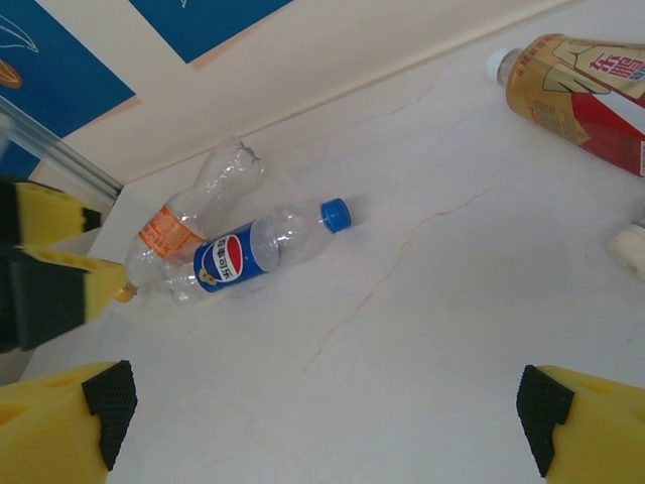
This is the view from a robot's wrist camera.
larger camera distance point x=32, y=32 or the red-gold label at x=585, y=91 ... point x=32, y=32
point x=598, y=46 range from camera ... 275 mm
camera proximity point x=596, y=121 vs point x=82, y=89 ... point x=596, y=121
closer: point x=119, y=99 or point x=370, y=445 ... point x=370, y=445
depth reading for point x=77, y=259 ... 244 mm
Distance (point x=77, y=259, the red-gold label at x=585, y=91) ... 350 mm
